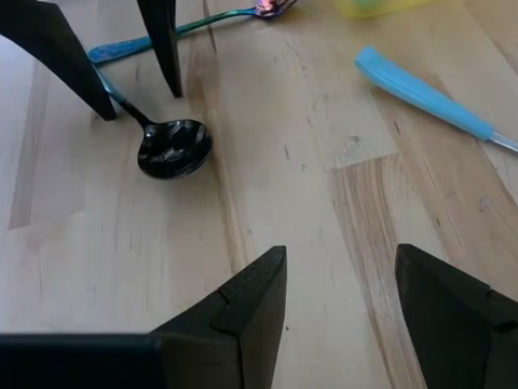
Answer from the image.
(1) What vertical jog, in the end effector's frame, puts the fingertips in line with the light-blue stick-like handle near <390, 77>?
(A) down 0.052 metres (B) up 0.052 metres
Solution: (B) up 0.052 metres
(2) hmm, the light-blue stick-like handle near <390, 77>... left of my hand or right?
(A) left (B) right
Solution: (B) right
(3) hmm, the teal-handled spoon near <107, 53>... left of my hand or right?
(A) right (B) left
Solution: (B) left
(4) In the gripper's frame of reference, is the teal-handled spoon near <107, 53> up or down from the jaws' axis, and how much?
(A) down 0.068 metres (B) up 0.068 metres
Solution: (B) up 0.068 metres
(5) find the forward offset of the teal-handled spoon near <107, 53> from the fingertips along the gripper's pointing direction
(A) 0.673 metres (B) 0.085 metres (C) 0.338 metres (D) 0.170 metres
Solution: (D) 0.170 metres
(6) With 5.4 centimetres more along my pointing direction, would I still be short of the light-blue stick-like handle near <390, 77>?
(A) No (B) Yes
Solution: (B) Yes
